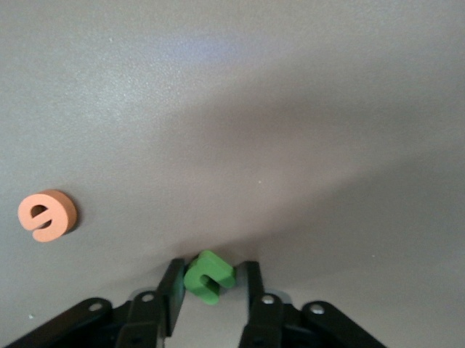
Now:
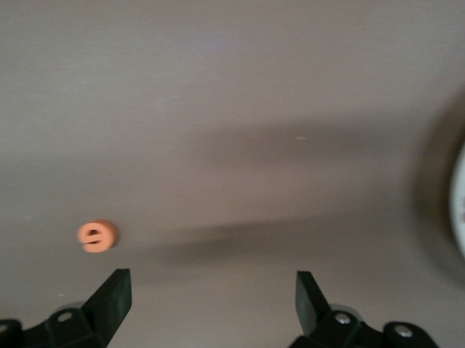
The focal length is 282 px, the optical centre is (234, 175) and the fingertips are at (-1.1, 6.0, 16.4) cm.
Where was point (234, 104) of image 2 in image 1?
out of view
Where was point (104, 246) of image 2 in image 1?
[56, 234]
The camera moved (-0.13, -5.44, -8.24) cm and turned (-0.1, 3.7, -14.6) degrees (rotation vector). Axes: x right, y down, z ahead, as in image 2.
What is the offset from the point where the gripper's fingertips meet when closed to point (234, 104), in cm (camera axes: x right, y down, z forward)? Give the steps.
In image 1: out of view, so can't triangulate
Depth by eye: about 19.9 cm
Right of the camera = (x - centre x) * depth / focal length = (234 - 234) * 19.9 / 282 = 0.0 cm
Down from the camera = (y - centre y) * depth / focal length = (104 - 175) * 19.9 / 282 = -5.0 cm
Offset = (right, down, depth) - fingertips = (0.0, -5.0, 19.9) - (-1.1, 6.0, 16.4) = (1.1, -11.0, 3.5) cm
Would the fingertips close on that exact spot? no
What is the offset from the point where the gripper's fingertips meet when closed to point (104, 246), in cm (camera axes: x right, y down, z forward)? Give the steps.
In image 1: (56, 234)
Lens distortion: small
With the camera's turn undone = (56, 234) rotated by (0.1, -3.7, 14.6) degrees = (20, 185)
Disparity in x = 20 - 104 = -84 px
Pixels from centre = 20 - 234 = -214 px
Depth = (focal length * move right - pixels from centre * move ahead) / disparity = (282 * (-0.13) - (-214) * (-8.24)) / (-84) = (-36.66 - 1763.36) / (-84) = -1800.02 / (-84) = 21.4 cm
Right of the camera = (x - centre x) * depth / focal length = (104 - 234) * 21.4 / 282 = -9.9 cm
Down from the camera = (y - centre y) * depth / focal length = (246 - 175) * 21.4 / 282 = 5.4 cm
Offset = (right, down, depth) - fingertips = (-9.9, 5.4, 21.4) - (-1.1, 6.0, 16.4) = (-8.8, -0.6, 5.0) cm
Would the fingertips close on that exact spot? no
